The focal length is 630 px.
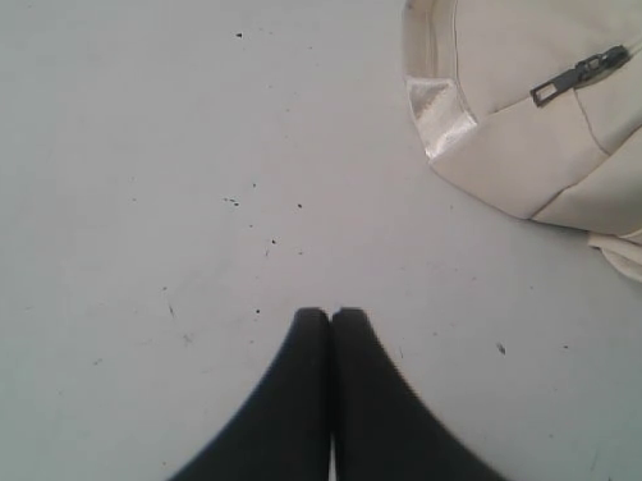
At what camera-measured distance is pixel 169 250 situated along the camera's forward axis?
30.2cm

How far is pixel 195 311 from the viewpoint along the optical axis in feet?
0.915

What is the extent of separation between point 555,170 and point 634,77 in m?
0.049

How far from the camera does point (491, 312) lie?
27.9cm

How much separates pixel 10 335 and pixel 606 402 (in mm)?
242

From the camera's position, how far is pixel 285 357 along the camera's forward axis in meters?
0.098

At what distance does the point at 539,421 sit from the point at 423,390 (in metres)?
0.044

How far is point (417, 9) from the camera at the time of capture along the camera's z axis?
386mm

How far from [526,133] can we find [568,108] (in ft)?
0.070

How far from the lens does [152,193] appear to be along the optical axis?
327mm

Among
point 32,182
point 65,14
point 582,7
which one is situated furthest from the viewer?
point 65,14

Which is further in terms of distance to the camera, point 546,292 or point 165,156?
point 165,156

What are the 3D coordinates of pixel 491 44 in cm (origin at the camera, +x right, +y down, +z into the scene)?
(8.8, -10.1, 31.9)

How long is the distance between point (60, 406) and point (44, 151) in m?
0.159

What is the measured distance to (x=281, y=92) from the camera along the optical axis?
1.258 feet

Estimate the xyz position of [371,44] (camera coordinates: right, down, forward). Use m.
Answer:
(0.034, -0.133, 0.419)

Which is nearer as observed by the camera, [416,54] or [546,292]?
[546,292]

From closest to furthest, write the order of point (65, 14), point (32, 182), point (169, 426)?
point (169, 426) < point (32, 182) < point (65, 14)

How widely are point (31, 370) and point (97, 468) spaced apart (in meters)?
0.054

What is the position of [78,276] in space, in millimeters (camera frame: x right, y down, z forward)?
(-111, 16, 291)

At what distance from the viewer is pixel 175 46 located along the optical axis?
417mm

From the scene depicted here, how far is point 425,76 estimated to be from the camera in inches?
13.34

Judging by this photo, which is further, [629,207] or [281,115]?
[281,115]
